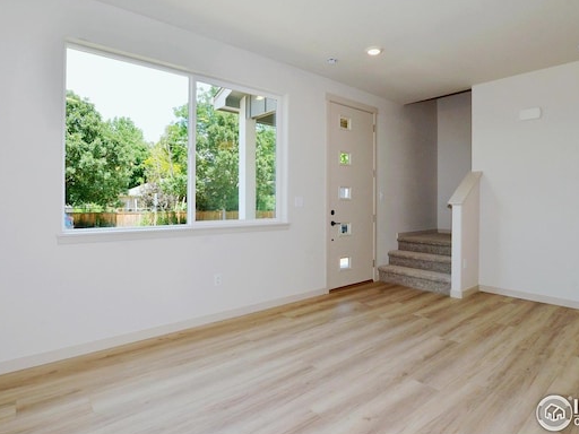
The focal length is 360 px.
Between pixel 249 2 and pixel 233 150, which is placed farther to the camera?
pixel 233 150

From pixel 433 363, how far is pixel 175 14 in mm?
3529

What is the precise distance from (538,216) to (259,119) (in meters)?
3.55

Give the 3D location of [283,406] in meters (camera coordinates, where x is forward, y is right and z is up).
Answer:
(2.14, -0.03, -1.11)

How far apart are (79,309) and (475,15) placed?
157 inches

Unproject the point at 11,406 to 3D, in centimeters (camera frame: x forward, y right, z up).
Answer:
(225, -162, -111)

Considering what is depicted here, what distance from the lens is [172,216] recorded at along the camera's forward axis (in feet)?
11.4

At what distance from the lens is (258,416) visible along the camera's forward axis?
2042 mm

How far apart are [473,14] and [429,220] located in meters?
4.06

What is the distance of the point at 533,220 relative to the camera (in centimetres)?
426

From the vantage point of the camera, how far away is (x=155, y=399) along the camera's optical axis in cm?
227

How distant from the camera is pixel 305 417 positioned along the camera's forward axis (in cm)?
201

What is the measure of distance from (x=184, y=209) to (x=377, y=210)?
9.81 ft

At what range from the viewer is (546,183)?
13.5 feet

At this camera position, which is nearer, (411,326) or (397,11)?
(397,11)

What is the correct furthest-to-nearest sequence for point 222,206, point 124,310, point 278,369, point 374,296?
point 374,296 → point 222,206 → point 124,310 → point 278,369

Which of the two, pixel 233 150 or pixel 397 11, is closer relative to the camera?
pixel 397 11

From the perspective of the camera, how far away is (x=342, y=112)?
4867mm

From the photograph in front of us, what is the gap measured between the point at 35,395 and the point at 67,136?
1.85 metres

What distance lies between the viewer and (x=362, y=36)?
3395 millimetres

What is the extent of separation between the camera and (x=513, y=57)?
12.3 feet

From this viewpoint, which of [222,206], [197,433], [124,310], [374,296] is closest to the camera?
[197,433]

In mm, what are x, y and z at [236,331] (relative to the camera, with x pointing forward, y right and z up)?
(3408, -477, -1065)
